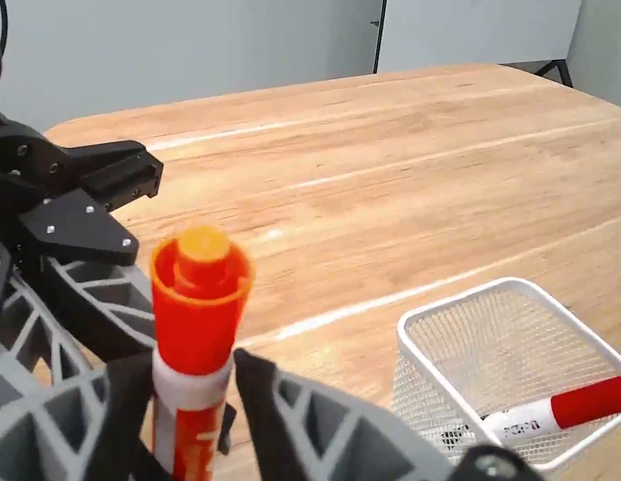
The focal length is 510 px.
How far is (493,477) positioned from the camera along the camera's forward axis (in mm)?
76

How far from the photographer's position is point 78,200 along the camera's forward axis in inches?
6.08

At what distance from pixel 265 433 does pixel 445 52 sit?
248.4cm

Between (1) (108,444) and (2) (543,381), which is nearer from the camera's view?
(1) (108,444)

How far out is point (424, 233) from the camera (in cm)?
53.2

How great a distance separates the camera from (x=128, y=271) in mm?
151

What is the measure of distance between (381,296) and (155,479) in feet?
1.124

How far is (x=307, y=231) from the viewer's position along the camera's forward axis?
0.518 metres

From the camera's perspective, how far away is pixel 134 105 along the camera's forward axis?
196.8cm

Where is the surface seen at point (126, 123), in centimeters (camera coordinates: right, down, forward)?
(-26.0, -17.3, 69.8)

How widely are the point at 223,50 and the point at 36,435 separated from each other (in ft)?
7.035

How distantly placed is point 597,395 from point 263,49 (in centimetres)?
208.7

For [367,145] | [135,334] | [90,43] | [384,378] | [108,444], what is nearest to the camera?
[108,444]

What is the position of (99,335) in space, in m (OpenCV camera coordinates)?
(-0.061, 0.029, 0.141)

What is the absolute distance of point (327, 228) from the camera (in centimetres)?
52.4

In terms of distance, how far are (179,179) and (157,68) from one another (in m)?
1.552

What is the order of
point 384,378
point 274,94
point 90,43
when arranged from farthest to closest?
point 90,43 > point 274,94 > point 384,378

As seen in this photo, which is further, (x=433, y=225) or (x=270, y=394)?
(x=433, y=225)

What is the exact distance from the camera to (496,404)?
330mm

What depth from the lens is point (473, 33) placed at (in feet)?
7.723

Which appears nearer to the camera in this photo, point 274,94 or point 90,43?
point 274,94

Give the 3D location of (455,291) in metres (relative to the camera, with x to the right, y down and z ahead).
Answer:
(0.128, 0.043, 0.465)

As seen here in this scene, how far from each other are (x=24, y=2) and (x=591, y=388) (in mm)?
1925
